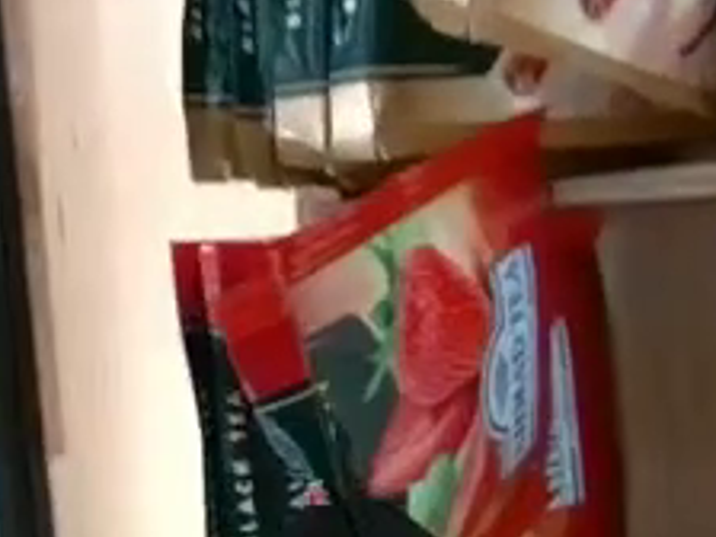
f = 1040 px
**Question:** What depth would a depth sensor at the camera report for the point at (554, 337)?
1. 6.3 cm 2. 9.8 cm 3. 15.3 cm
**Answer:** 3

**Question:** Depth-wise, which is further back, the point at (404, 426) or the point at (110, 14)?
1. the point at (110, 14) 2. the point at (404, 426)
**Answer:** 1

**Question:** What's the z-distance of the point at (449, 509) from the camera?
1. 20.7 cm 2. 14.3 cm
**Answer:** 2

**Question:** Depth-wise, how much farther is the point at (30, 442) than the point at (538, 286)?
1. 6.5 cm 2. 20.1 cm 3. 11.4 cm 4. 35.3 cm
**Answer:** 3

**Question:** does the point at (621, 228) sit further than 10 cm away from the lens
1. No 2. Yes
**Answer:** 2

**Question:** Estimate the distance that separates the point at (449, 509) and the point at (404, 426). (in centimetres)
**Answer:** 1.4 cm.

